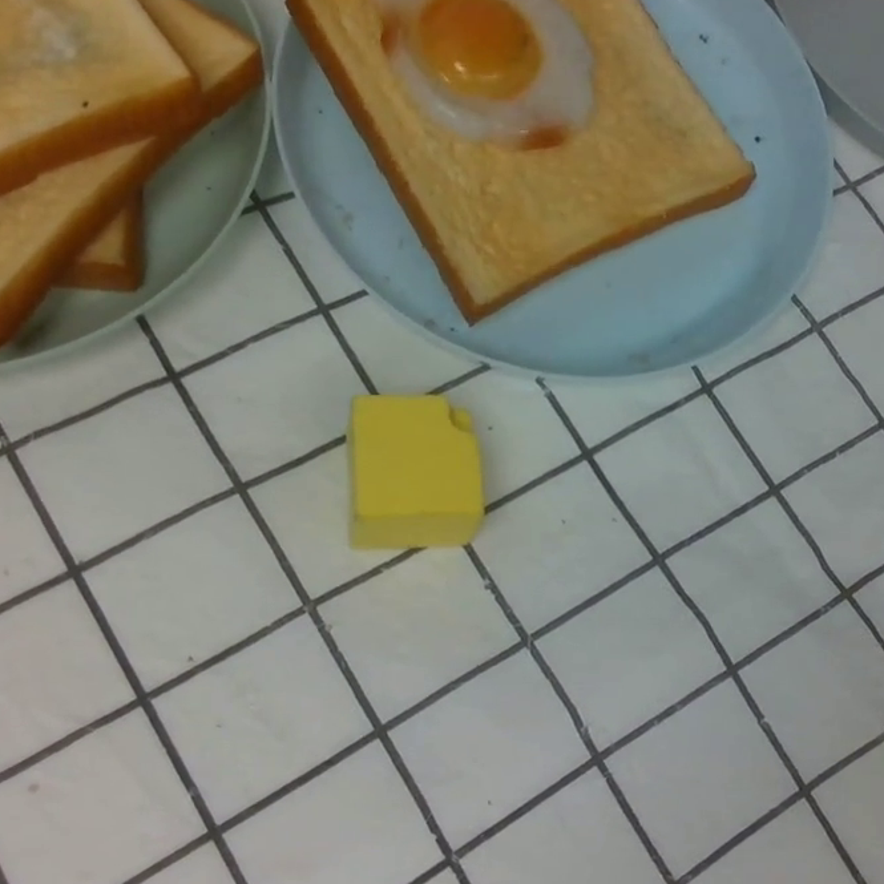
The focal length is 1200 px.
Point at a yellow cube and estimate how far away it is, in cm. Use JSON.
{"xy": [416, 480], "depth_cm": 32.3}
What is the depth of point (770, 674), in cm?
36.4
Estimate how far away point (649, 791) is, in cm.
34.3
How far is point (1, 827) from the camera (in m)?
0.302
